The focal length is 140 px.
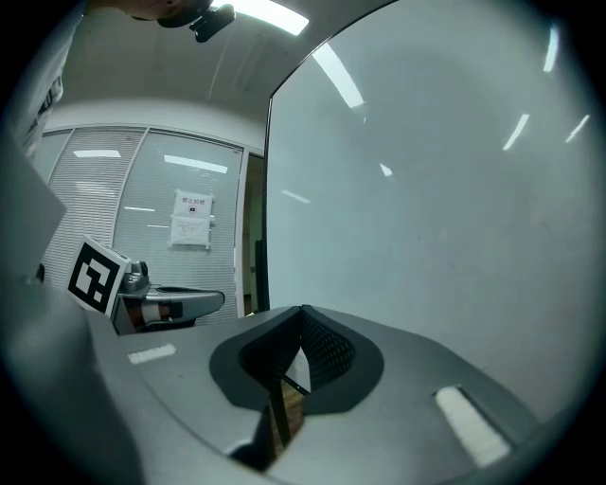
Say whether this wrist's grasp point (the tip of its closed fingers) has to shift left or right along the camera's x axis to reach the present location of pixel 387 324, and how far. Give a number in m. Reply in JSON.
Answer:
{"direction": "right", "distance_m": 0.098}

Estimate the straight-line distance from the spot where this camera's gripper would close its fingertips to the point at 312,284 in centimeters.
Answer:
10.7

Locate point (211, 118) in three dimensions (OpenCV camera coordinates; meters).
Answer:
(-1.028, -1.369, 1.152)

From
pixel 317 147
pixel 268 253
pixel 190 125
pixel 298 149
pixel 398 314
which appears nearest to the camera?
pixel 398 314

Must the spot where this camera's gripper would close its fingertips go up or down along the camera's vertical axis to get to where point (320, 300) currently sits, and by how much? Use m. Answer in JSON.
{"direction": "down", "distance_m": 0.035}

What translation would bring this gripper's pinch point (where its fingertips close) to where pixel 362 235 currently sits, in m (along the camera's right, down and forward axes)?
(0.076, -0.059, 0.052)

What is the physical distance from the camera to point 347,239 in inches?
6.79

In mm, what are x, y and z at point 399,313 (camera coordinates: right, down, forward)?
(98, 74, 121)

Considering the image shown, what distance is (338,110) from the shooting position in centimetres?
18.5

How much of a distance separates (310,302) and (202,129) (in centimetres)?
187.4

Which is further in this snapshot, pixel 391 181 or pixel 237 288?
pixel 237 288

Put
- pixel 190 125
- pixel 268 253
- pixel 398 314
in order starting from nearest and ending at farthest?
1. pixel 398 314
2. pixel 268 253
3. pixel 190 125

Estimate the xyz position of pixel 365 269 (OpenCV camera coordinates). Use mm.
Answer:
(71, 33, 154)

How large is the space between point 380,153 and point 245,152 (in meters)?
1.680

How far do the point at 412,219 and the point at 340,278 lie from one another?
107 mm

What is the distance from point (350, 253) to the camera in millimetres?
168

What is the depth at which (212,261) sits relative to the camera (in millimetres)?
1090

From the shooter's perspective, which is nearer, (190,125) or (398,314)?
(398,314)

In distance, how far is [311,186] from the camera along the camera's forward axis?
0.731 ft

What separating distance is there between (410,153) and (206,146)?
1.717 metres

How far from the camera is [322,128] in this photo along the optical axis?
210mm

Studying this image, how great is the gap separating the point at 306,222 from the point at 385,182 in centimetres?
12.9

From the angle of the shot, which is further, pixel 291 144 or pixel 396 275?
pixel 291 144

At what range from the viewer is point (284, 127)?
0.302 m

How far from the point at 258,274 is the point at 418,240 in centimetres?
30.9

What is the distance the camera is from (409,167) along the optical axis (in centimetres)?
11.9

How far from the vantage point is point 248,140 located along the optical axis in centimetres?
140.2
